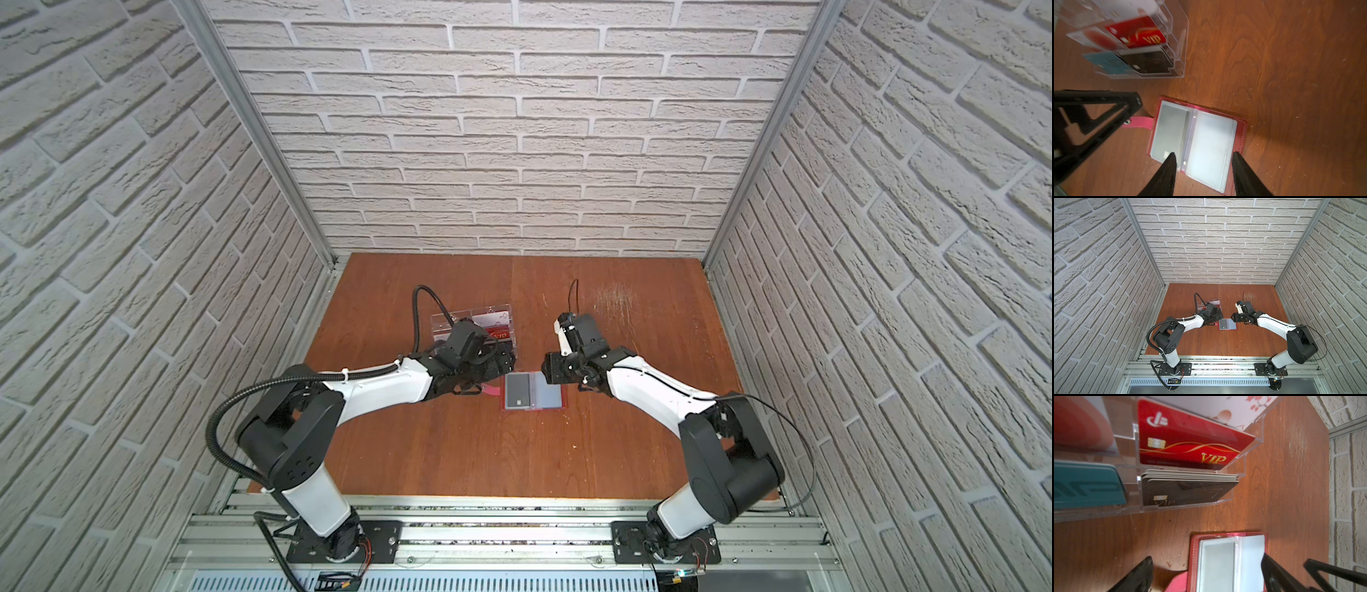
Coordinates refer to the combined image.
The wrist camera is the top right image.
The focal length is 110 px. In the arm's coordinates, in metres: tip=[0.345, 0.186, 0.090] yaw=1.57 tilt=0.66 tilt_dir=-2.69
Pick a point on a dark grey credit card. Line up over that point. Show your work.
Dark grey credit card: at (1170, 129)
Spot straight below the gripper: (1218, 138)
Gap right in the picture ≈ -0.080 m
Gap up in the picture ≈ 0.009 m
Picture right, in the arm's axes = (cos(yaw), sin(yaw)) = (cos(1.57), sin(1.57)) = (0.001, 1.000)
Picture up, in the arm's axes = (-sin(yaw), cos(yaw)) = (-1.000, 0.001)
Move = gap right · picture right + gap up · picture up = -0.080 · (0.001, 1.000) + 0.009 · (-1.000, 0.001) = (-0.009, -0.080) m
Target = tip + move = (0.345, 0.186) + (-0.009, -0.080) = (0.336, 0.106) m
Length of the move = √((-0.009)² + (-0.080)²) = 0.081 m
Lined up to begin with (within 0.02 m)? 0.081 ≥ 0.02, so no
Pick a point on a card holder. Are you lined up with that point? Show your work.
Card holder: at (1240, 130)
Spot straight below the gripper: (1218, 138)
Gap right in the picture ≈ 0.032 m
Gap up in the picture ≈ 0.012 m
Picture right, in the arm's axes = (cos(yaw), sin(yaw)) = (cos(1.57), sin(1.57)) = (0.001, 1.000)
Picture up, in the arm's axes = (-sin(yaw), cos(yaw)) = (-1.000, 0.001)
Move = gap right · picture right + gap up · picture up = 0.032 · (0.001, 1.000) + 0.012 · (-1.000, 0.001) = (-0.012, 0.032) m
Target = tip + move = (0.345, 0.186) + (-0.012, 0.032) = (0.333, 0.218) m
Length of the move = √((-0.012)² + 0.032²) = 0.034 m
Lined up (within 0.02 m)? 0.034 ≥ 0.02, so no
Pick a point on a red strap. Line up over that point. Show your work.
Red strap: at (1140, 121)
Spot straight below the gripper: (1218, 138)
Gap right in the picture ≈ -0.145 m
Gap up in the picture ≈ 0.020 m
Picture right, in the arm's axes = (cos(yaw), sin(yaw)) = (cos(1.57), sin(1.57)) = (0.001, 1.000)
Picture up, in the arm's axes = (-sin(yaw), cos(yaw)) = (-1.000, 0.001)
Move = gap right · picture right + gap up · picture up = -0.145 · (0.001, 1.000) + 0.020 · (-1.000, 0.001) = (-0.020, -0.145) m
Target = tip + move = (0.345, 0.186) + (-0.020, -0.145) = (0.325, 0.041) m
Length of the move = √((-0.020)² + (-0.145)²) = 0.146 m
Lined up to begin with (within 0.02 m)? 0.146 ≥ 0.02, so no
